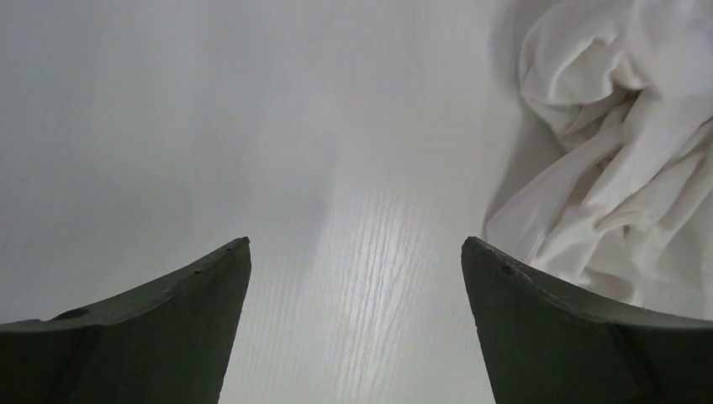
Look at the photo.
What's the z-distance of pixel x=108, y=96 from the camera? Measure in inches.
Roughly 7.5 in.

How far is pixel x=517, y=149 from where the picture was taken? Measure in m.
Depth: 0.270 m.

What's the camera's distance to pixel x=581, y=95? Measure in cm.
24.7 cm from the camera.

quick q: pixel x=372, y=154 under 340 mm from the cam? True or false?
True

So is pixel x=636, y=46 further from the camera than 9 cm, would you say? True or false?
True

